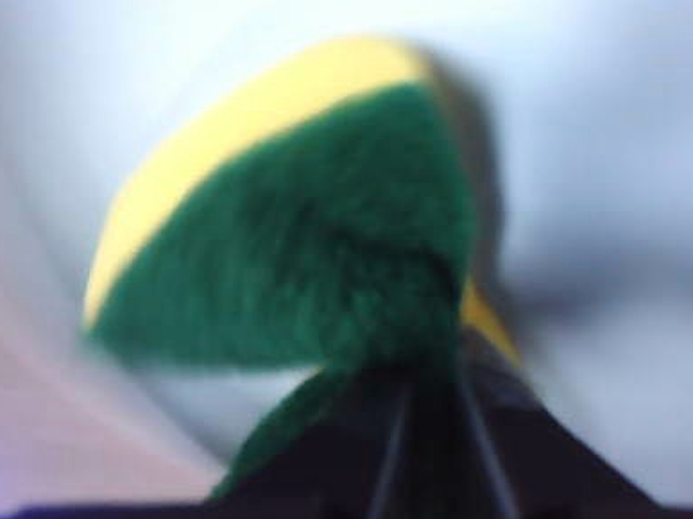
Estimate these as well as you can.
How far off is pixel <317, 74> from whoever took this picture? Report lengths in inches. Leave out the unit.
7.1
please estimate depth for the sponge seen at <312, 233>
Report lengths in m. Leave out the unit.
0.155
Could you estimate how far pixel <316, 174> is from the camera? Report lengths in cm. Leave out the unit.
16.1
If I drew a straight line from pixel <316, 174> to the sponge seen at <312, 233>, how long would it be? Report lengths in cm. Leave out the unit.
1.4
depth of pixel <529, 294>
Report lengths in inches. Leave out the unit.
7.7
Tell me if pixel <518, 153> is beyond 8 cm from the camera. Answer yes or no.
Yes.
